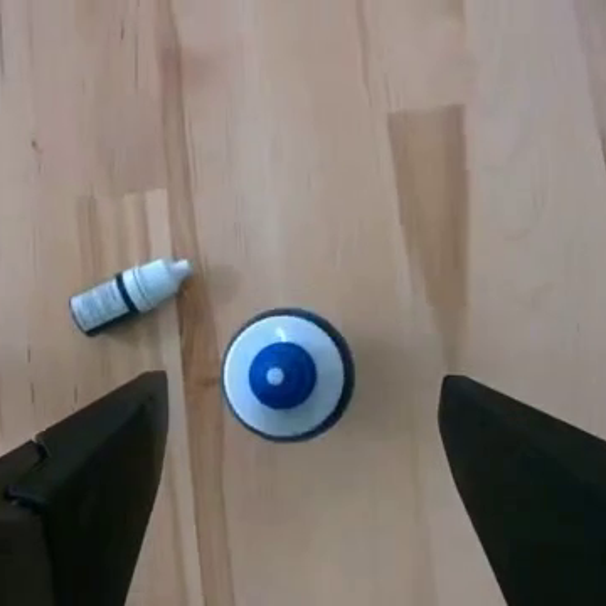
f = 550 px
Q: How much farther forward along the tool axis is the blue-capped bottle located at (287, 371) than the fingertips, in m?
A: 0.010 m
